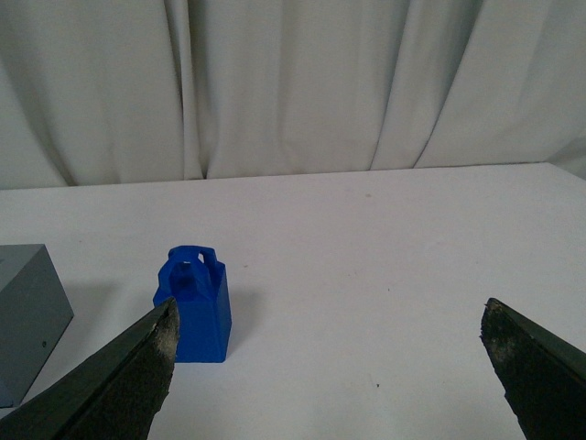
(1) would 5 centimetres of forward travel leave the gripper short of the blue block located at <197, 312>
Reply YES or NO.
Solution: YES
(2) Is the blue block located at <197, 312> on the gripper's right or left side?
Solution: Left
